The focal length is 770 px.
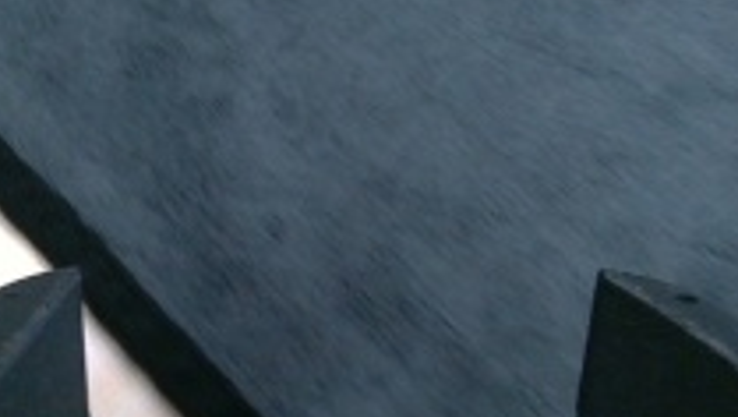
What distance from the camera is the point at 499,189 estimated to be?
0.17 metres

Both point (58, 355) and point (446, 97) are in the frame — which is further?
point (446, 97)

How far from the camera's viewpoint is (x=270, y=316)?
0.14 m

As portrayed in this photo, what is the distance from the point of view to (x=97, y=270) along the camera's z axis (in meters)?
0.14

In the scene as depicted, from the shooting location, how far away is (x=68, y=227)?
0.15 m

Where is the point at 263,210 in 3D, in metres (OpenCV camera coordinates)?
(-0.022, 0.000, 0.157)

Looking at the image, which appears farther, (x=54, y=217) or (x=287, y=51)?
(x=287, y=51)

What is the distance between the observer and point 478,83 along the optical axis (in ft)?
0.62

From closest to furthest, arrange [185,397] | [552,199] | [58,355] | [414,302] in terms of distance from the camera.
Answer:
[58,355] → [185,397] → [414,302] → [552,199]

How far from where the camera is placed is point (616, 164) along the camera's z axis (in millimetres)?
183

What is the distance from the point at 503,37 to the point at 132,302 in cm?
11.4

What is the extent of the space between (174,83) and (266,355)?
0.07 m

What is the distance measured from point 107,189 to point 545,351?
0.09 meters

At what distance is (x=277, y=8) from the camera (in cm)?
18.9

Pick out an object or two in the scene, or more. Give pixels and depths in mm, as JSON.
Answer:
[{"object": "cloth", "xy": [404, 111], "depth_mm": 179}]

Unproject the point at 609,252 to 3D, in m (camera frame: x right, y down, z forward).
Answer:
(0.050, 0.010, 0.168)

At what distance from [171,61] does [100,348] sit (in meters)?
0.07

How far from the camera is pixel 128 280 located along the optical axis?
0.466ft
